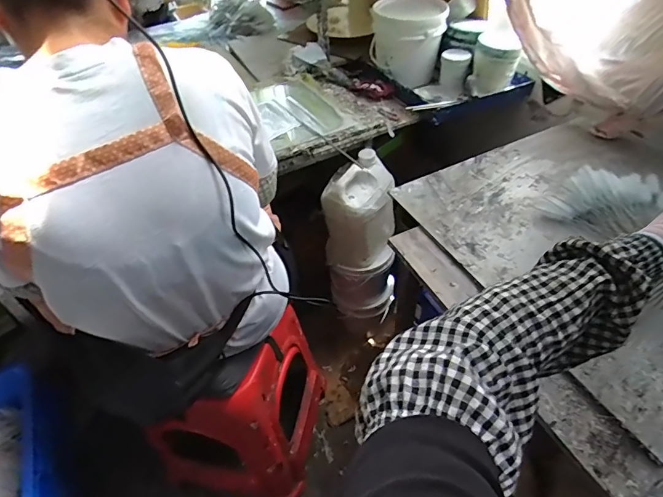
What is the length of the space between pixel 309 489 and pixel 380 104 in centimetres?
104.0

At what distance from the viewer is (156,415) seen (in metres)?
0.682

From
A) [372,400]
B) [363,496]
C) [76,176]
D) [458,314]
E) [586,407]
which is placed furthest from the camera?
[586,407]

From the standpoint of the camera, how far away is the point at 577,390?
55.2 cm

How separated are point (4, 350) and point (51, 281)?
2.525 ft

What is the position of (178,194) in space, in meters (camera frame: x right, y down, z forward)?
(-0.194, -0.069, 0.527)

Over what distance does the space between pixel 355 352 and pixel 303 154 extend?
0.670m

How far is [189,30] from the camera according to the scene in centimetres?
149.0

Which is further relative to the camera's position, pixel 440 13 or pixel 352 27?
pixel 352 27

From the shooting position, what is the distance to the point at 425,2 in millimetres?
970

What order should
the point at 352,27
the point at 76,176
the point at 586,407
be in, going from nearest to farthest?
the point at 76,176, the point at 586,407, the point at 352,27

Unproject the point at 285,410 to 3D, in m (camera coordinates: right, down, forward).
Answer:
(-0.117, 0.417, 1.071)

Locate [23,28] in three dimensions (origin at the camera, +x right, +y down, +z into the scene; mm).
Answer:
(-363, -260, 491)

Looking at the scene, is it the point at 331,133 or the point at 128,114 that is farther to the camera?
the point at 331,133

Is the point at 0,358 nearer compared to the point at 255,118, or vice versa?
the point at 255,118

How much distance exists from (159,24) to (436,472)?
5.862 ft

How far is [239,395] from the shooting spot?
30.85 inches

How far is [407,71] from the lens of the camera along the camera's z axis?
113.1 cm

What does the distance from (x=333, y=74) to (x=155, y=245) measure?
0.847 meters

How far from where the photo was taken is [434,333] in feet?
1.051

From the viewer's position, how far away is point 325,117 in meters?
1.062

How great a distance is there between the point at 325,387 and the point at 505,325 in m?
0.992

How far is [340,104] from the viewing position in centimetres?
110.2
